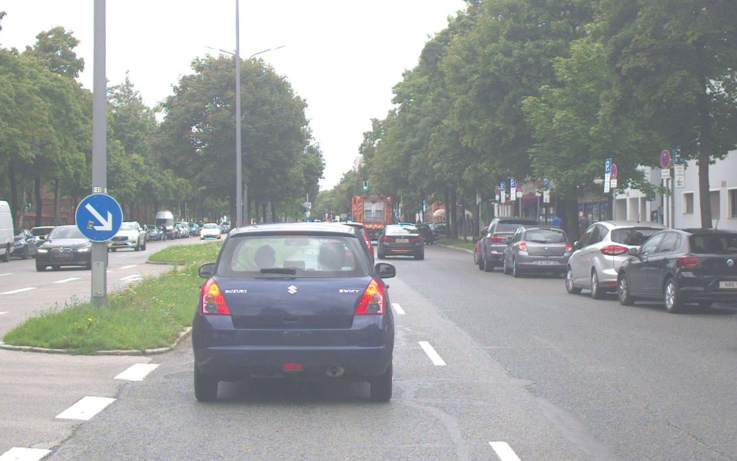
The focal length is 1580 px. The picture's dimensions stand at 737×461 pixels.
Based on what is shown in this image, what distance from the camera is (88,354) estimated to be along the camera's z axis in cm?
1727

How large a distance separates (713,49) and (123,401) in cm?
2360

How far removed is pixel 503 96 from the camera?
2218 inches

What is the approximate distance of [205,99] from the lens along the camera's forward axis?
71.4m

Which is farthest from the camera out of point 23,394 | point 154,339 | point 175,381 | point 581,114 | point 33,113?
point 33,113

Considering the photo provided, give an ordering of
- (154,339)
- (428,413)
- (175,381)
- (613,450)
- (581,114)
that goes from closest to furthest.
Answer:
1. (613,450)
2. (428,413)
3. (175,381)
4. (154,339)
5. (581,114)

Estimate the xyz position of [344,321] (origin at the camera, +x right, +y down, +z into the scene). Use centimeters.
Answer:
(-19, 72, 1256)

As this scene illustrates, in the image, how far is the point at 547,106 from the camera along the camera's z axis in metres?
47.9

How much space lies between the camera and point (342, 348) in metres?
12.6

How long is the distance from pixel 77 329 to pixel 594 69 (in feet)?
101

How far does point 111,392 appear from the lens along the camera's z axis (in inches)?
544

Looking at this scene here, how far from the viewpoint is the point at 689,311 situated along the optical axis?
1058 inches

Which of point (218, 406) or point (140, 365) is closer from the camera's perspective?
point (218, 406)

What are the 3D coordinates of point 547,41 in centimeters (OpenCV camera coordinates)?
(586, -612, 5180)

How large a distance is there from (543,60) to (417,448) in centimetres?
4166

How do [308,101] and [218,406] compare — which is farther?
[308,101]

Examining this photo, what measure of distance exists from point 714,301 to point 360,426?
16.1 m

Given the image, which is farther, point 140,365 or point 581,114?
point 581,114

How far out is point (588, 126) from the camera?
46217 mm

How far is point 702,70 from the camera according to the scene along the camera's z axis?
1308 inches

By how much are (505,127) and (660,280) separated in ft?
83.7

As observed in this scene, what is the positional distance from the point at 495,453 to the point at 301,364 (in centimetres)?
253

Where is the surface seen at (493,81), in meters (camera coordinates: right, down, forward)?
(4.18, -4.96, 52.97)
